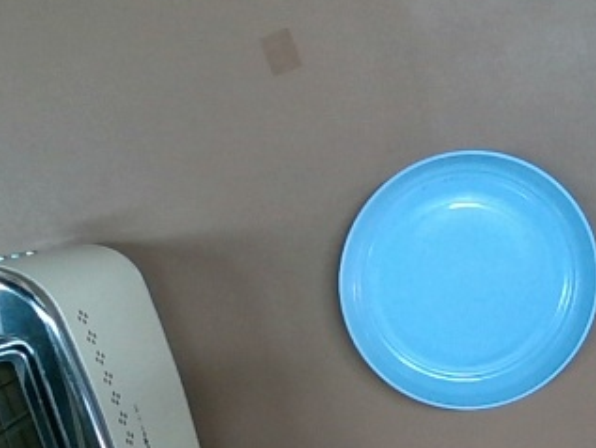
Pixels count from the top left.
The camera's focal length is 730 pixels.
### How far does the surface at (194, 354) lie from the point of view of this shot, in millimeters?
Its depth is about 587 mm.

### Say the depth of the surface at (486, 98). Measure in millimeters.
Approximately 559 mm.

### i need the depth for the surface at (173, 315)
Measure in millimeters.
587 mm.

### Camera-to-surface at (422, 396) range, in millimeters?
Looks like 555 mm.

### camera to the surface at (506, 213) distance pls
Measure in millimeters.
Close to 552 mm.

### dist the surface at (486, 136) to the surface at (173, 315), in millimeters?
Straight line: 282 mm.

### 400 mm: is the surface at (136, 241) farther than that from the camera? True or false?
true

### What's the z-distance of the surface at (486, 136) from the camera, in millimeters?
Looks like 561 mm.

